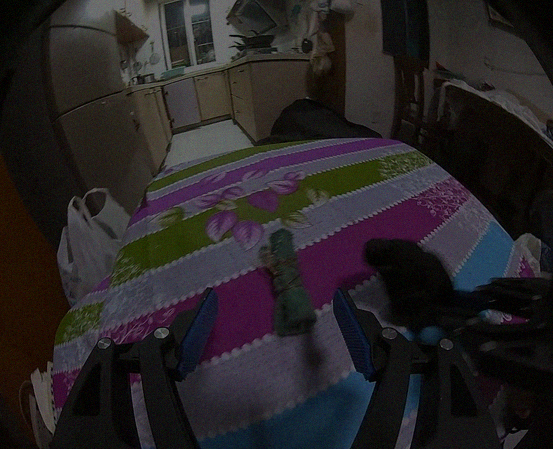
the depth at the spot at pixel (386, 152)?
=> About 36.8 cm
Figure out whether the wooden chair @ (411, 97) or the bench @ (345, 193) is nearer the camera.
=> The bench
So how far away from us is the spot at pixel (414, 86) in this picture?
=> About 114.2 cm
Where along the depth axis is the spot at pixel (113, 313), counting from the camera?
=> About 16.2 cm
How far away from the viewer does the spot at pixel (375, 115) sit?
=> About 131.7 cm
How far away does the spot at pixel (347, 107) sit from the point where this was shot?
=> About 121.9 cm
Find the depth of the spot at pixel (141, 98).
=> About 109.5 cm
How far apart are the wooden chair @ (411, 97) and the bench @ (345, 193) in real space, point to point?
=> About 174.7 cm
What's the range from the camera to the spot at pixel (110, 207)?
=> About 48.0 cm
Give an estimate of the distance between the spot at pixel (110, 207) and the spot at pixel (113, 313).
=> About 47.8 cm
